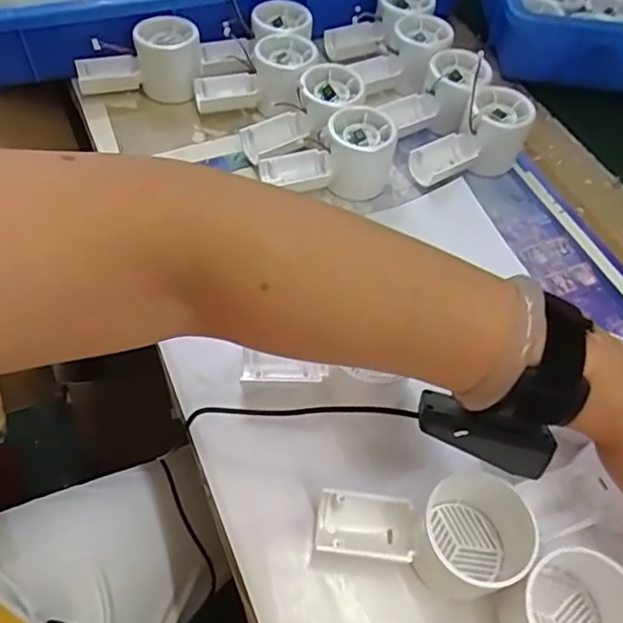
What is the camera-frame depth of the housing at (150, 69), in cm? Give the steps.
Opposite edges: (75, 61), (200, 60)
Actual size parallel to the image plane ≈ 11.8 cm
Apparent size = √((200 − 75)² + (61 − 60)²) = 125 px
Focal length ≈ 590 px
Depth = focal length × actual size / apparent size = 590 × 11.8 / 125 = 55.7 cm
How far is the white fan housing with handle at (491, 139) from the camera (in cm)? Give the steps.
Opposite edges: (424, 187), (526, 96)
Actual size parallel to the image plane ≈ 12.2 cm
Apparent size = √((526 − 424)² + (187 − 96)²) = 137 px
Depth = focal length × actual size / apparent size = 590 × 12.2 / 137 = 52.5 cm
